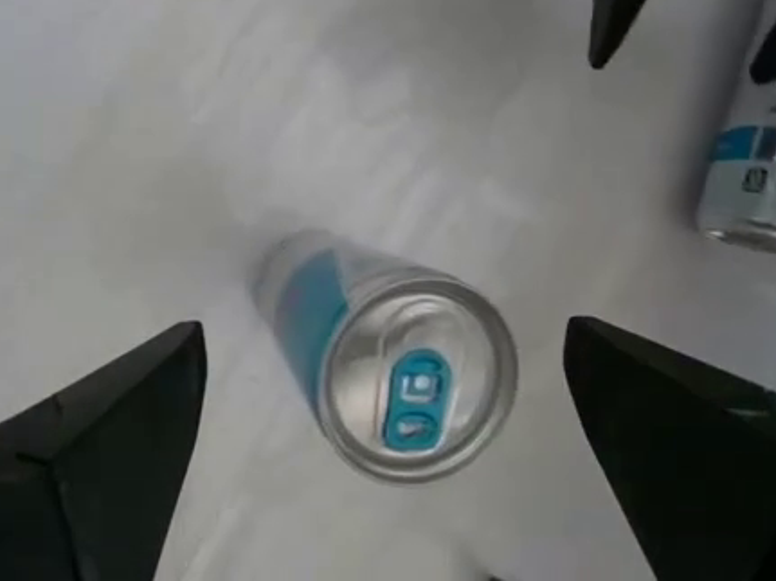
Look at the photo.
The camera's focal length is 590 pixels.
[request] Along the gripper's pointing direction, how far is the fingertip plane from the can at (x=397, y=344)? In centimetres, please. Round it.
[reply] ~3 cm
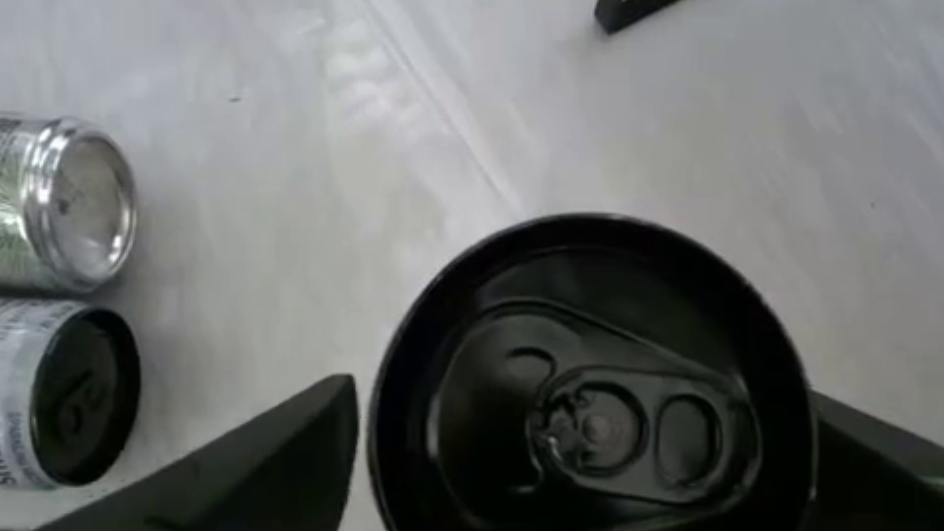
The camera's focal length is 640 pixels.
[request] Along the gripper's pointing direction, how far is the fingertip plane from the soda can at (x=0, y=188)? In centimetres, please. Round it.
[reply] ~8 cm
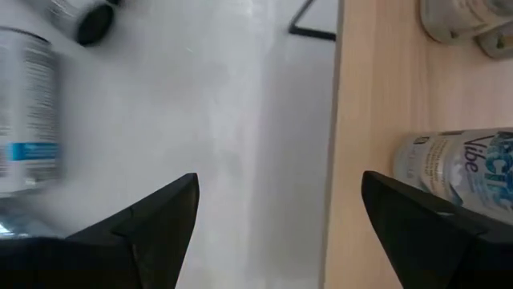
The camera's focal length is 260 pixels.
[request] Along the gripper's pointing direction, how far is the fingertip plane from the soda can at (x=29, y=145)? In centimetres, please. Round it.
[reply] ~13 cm
